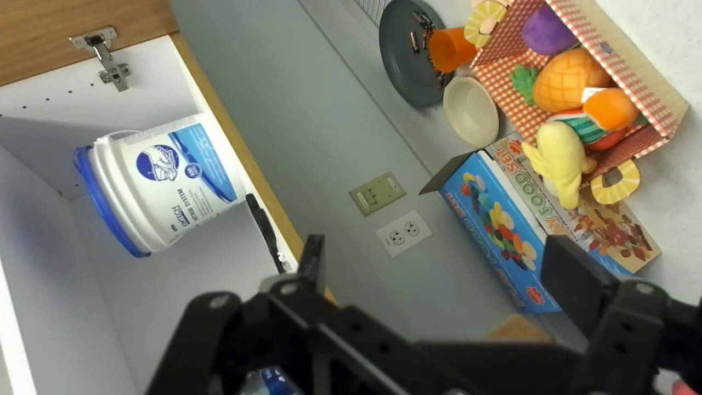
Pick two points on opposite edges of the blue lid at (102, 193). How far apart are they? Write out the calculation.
Physical size ≈ 17.9 cm
Edges: (77, 147), (138, 257)
Apparent size = √((138 - 77)² + (257 - 147)²) = 126 px
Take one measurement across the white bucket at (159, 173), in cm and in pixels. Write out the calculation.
Physical size ≈ 16.4 cm
Edges: (141, 131), (190, 229)
Apparent size = √((190 - 141)² + (229 - 131)²) = 110 px
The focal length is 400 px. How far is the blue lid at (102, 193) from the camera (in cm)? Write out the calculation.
Distance from the camera = focal length × physical size / apparent size = 400 × 17.9 / 126 = 56.8 cm
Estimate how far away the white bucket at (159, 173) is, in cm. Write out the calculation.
Distance from the camera = focal length × physical size / apparent size = 400 × 16.4 / 110 = 59.6 cm
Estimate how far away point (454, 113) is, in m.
0.849
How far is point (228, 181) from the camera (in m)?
0.624
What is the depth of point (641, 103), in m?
0.469
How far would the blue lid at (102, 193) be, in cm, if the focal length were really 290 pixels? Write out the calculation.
Distance from the camera = focal length × physical size / apparent size = 290 × 17.9 / 126 = 41.2 cm
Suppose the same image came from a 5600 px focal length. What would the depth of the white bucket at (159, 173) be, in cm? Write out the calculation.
Distance from the camera = focal length × physical size / apparent size = 5600 × 16.4 / 110 = 834.9 cm
